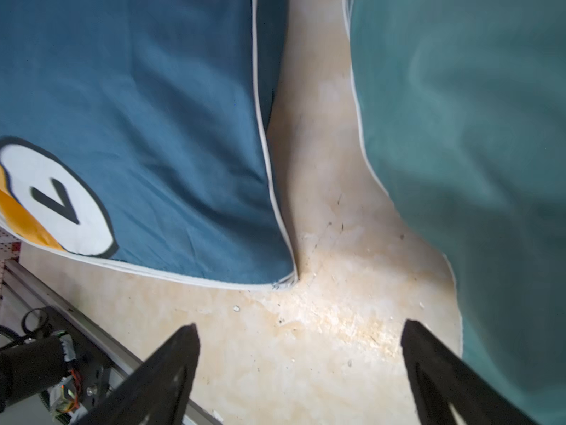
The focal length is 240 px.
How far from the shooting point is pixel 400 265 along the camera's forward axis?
16.7 cm

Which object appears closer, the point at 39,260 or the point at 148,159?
the point at 148,159

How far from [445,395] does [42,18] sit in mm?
235

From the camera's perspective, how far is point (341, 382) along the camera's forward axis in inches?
7.24

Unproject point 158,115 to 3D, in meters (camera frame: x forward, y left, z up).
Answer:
(0.138, 0.070, 0.051)

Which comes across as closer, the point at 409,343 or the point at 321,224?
the point at 409,343

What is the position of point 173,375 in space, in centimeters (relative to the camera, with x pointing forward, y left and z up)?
(8.2, 3.6, -5.1)

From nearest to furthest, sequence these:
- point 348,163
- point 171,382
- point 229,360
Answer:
1. point 171,382
2. point 348,163
3. point 229,360

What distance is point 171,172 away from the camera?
0.494 feet

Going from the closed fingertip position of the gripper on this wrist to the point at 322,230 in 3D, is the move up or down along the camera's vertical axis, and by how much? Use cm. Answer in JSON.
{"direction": "up", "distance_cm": 3.6}

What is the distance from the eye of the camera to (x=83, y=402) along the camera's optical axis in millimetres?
338

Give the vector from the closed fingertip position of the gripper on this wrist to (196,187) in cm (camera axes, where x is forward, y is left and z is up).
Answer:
(5.8, 6.0, 6.5)

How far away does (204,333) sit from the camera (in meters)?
0.256

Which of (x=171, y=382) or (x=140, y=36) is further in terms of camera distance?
(x=140, y=36)

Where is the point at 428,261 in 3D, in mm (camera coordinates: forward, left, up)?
(159, -100, -32)

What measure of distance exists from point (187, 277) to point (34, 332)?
0.401m

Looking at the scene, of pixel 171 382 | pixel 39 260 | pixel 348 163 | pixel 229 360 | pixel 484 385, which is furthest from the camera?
pixel 39 260

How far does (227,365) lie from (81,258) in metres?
0.164

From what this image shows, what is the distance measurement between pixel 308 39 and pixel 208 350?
0.965ft

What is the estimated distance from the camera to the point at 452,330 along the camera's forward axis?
0.151m

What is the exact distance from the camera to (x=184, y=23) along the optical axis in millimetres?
130

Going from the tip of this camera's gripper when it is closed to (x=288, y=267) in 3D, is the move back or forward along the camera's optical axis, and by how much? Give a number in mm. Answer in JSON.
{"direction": "forward", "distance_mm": 95}

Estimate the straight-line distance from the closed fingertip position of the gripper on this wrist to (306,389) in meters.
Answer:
0.134

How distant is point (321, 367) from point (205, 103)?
20.0 cm

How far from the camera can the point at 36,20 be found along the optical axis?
13.1 cm

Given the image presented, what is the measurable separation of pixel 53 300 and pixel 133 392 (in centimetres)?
50.3

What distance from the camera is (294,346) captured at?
0.205 meters
